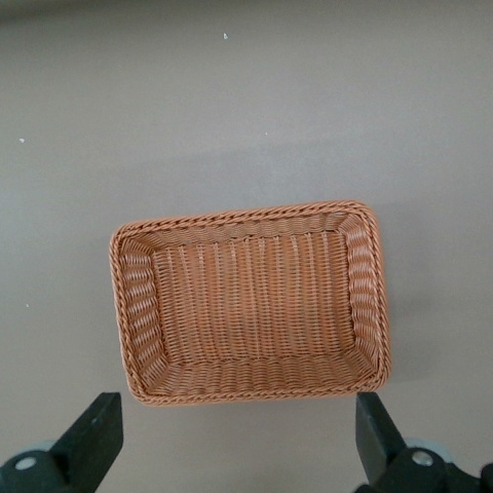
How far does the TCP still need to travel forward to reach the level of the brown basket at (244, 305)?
about 386 mm
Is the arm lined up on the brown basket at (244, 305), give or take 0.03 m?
no
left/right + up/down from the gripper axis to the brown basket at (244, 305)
18 mm to the left, 47 mm down
